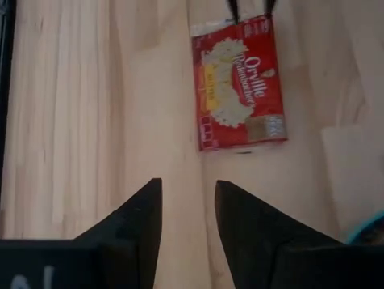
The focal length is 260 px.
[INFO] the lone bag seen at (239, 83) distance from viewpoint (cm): 32.4
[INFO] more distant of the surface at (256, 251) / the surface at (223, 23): surface at (223, 23)
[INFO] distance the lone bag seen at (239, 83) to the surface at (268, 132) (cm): 7.0
